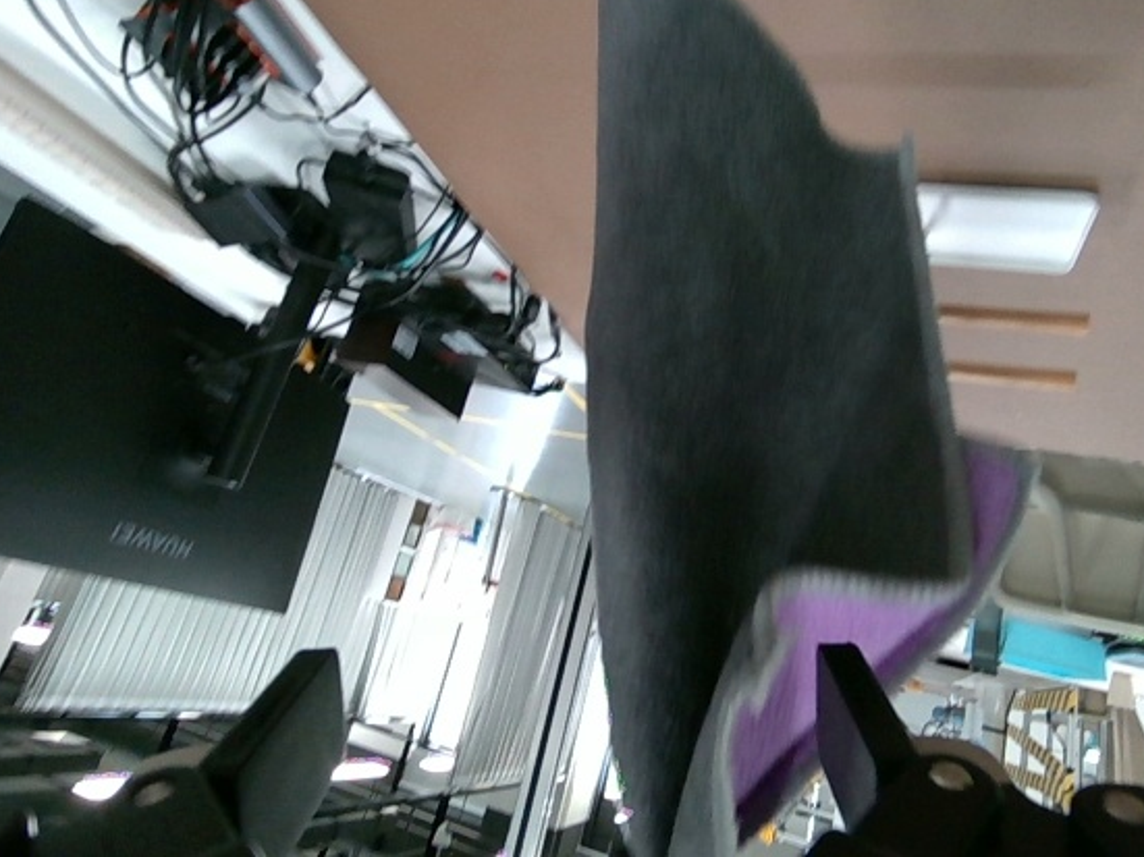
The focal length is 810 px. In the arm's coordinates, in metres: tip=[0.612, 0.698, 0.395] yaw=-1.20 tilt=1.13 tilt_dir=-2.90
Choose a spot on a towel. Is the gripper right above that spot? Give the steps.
Towel: at (756, 382)
Where the gripper would land: (648, 410)
Error right in the image ≈ 0.022 m
Error up in the image ≈ -0.003 m
Image right, in the arm's axes = (cos(yaw), sin(yaw)) = (cos(-1.20), sin(-1.20)) = (0.362, -0.932)
Image up, in the arm's axes = (-sin(yaw), cos(yaw)) = (0.932, 0.362)
Move = error right · image right + error up · image up = 0.022 · (0.362, -0.932) + (-0.003) · (0.932, 0.362) = (0.005, -0.022) m
Goal = tip + move = (0.612, 0.698) + (0.005, -0.022) = (0.617, 0.676) m
Distance to move = √(0.005² + (-0.022)²) = 0.023 m
Lined up (within 0.02 m)? 0.023 ≥ 0.02, so no
